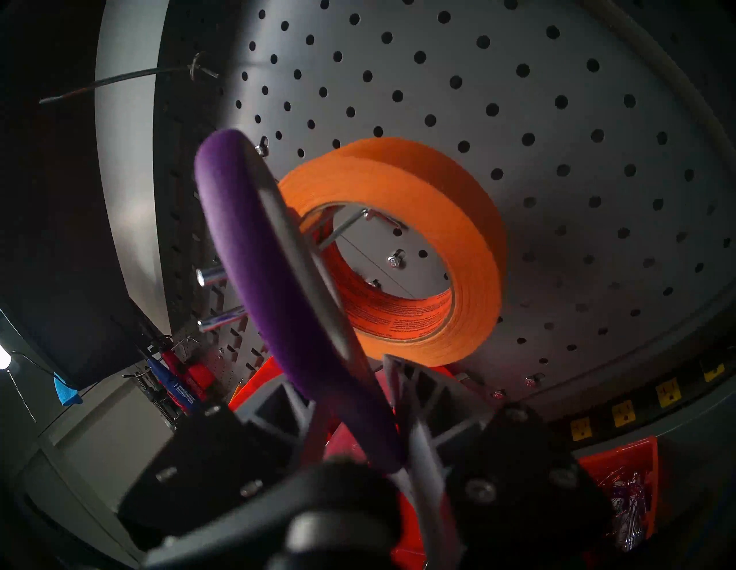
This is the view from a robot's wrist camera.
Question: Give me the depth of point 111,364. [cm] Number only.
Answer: 80.2

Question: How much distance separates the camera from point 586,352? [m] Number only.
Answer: 0.182

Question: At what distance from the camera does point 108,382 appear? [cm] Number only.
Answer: 188.6

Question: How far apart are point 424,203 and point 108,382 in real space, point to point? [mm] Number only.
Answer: 2862

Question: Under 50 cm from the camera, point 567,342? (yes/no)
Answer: Yes.

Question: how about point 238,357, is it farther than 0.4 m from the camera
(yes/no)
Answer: Yes.

